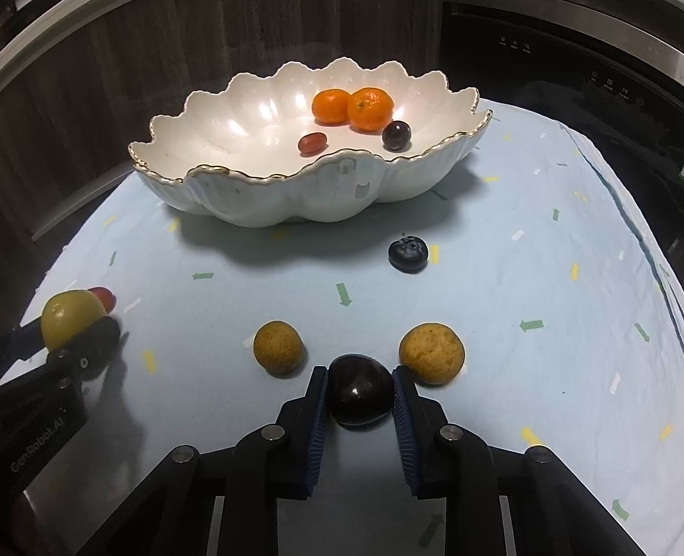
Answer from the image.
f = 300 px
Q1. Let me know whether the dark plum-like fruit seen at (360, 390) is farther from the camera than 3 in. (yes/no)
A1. yes

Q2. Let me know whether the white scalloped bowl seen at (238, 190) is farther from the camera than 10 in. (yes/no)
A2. no

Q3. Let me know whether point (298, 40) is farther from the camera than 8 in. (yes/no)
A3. yes

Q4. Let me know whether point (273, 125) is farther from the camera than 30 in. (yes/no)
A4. no

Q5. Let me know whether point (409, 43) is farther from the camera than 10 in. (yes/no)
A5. yes

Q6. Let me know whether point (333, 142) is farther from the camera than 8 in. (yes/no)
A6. yes

